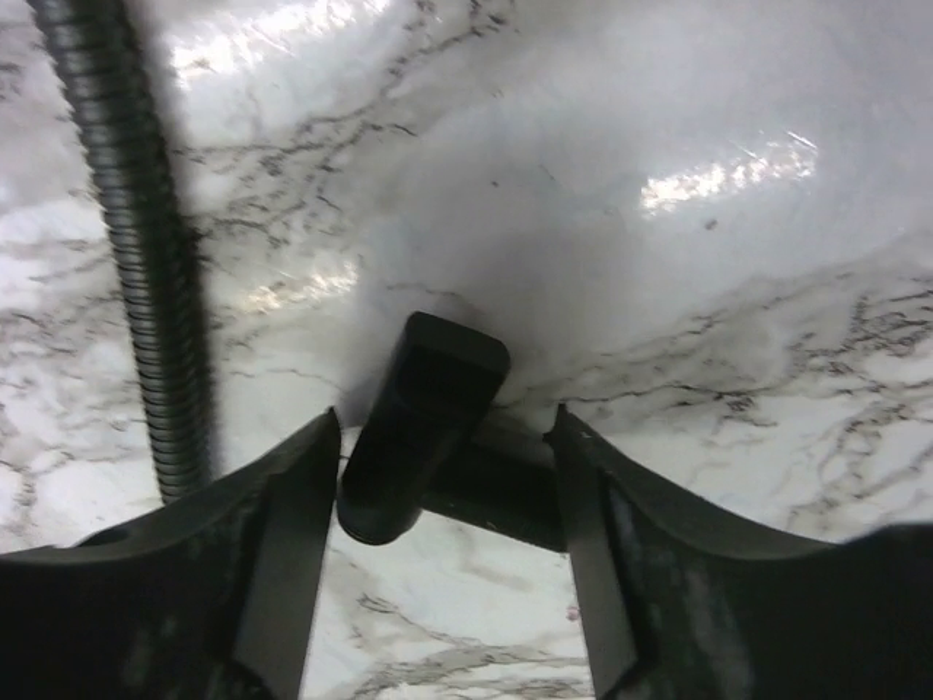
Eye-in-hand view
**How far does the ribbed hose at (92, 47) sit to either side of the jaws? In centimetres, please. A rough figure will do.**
The lateral move that lines the hand up with the ribbed hose at (92, 47) is 6 cm left.

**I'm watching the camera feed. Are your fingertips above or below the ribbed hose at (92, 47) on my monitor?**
The fingertips appear below the ribbed hose at (92, 47) in the picture.

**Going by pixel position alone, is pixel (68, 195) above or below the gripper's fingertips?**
In the 2D image, pixel (68, 195) is above the gripper's fingertips.

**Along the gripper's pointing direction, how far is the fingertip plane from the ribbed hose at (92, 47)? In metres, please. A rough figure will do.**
Along where the gripper points, the separation between its tips and the ribbed hose at (92, 47) is 0.03 m.

